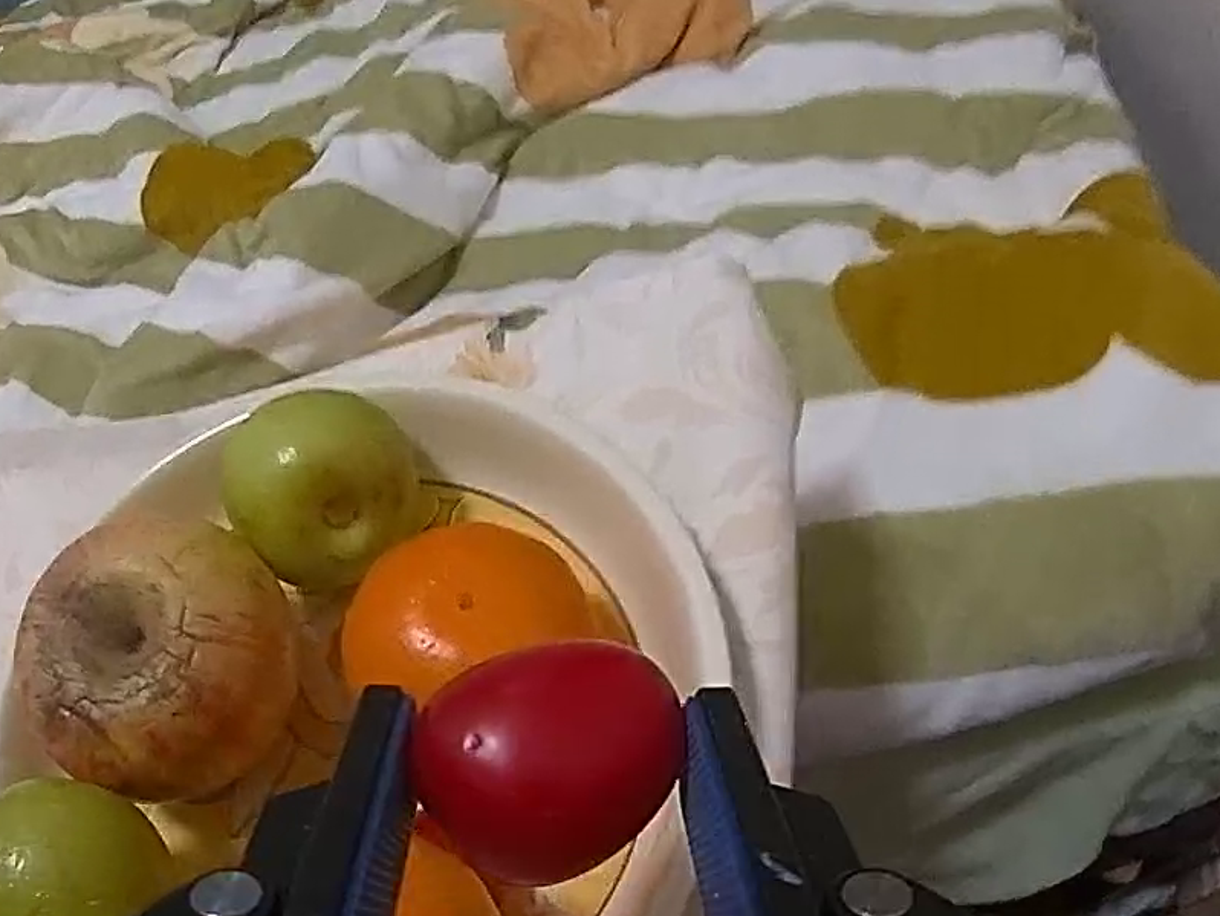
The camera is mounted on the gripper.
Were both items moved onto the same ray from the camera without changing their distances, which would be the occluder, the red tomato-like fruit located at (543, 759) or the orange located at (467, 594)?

The red tomato-like fruit.

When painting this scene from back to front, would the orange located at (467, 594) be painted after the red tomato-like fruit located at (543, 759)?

No.

